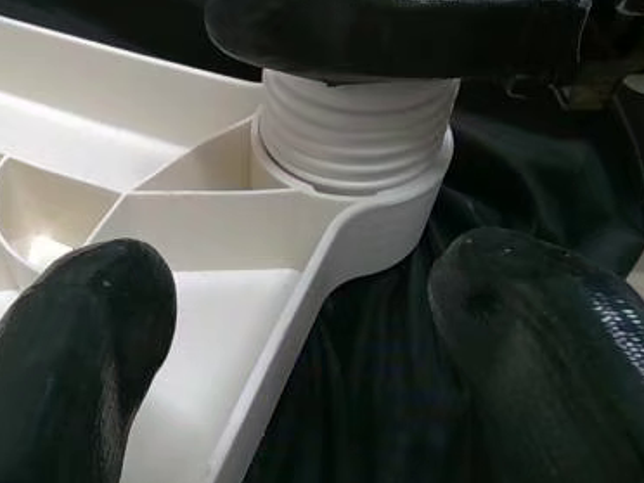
Going by depth from the camera, is the surface at (537,135) the nearer one relative to the surface at (118,360)?
Answer: No
Going by depth from the camera, is the surface at (97,286) the nearer one relative to the surface at (367,416)?
Answer: Yes
Going by depth from the camera, is the surface at (142,248) the nearer one relative to the surface at (115,144)?
Answer: Yes
Judging from the image, how far is the surface at (260,321) from the surface at (115,144), in millimeters? Tell me briefly.
Answer: It's about 80 mm.
Depth estimate for the surface at (260,321), please. In millimeters, please. Tell me briefly.
Answer: Depth: 172 mm.
